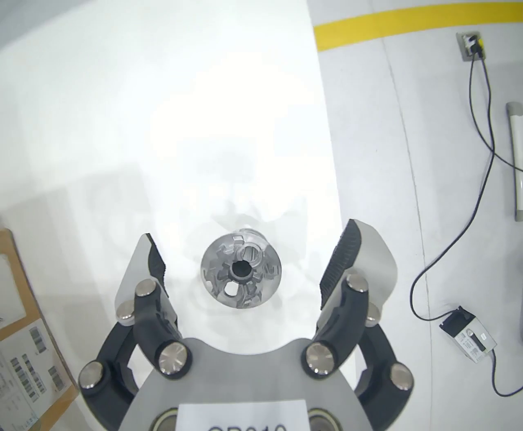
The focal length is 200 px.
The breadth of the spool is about 5.5 cm.
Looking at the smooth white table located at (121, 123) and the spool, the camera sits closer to the spool.
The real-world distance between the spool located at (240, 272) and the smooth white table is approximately 17.3 cm.
